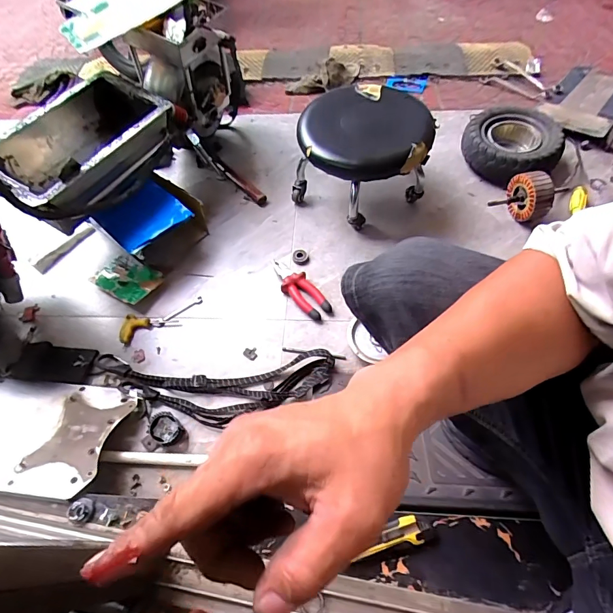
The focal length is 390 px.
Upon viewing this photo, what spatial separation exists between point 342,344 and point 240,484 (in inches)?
26.08

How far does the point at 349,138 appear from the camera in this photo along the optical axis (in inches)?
38.41

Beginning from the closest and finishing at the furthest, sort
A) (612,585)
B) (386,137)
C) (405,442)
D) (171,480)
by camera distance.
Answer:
(405,442) → (612,585) → (171,480) → (386,137)

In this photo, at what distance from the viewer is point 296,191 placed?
1.064 metres

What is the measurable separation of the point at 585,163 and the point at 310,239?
0.809 meters

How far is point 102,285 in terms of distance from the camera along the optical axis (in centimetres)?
95.1

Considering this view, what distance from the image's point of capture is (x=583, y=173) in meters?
1.085

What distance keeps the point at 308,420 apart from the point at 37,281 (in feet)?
3.594

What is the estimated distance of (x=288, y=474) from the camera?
18.5cm

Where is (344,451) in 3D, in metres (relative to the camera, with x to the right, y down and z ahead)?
(0.018, 0.071, 0.188)

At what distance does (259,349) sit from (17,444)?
477 millimetres

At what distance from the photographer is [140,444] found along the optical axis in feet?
2.431

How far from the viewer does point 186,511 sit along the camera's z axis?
0.180 m

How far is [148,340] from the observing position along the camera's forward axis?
882mm

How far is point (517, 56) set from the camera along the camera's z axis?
1.524 metres

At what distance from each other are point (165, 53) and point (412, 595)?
1.202 m

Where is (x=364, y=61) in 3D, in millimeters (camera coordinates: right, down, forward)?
(230, -963, 1572)

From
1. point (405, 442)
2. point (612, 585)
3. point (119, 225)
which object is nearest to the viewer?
point (405, 442)

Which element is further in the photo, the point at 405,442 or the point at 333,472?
the point at 405,442

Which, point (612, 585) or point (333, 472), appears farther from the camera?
point (612, 585)

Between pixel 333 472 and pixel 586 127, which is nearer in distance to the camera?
pixel 333 472

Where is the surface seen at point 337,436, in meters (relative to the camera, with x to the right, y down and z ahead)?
(0.016, 0.066, 0.195)

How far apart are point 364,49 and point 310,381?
1479mm
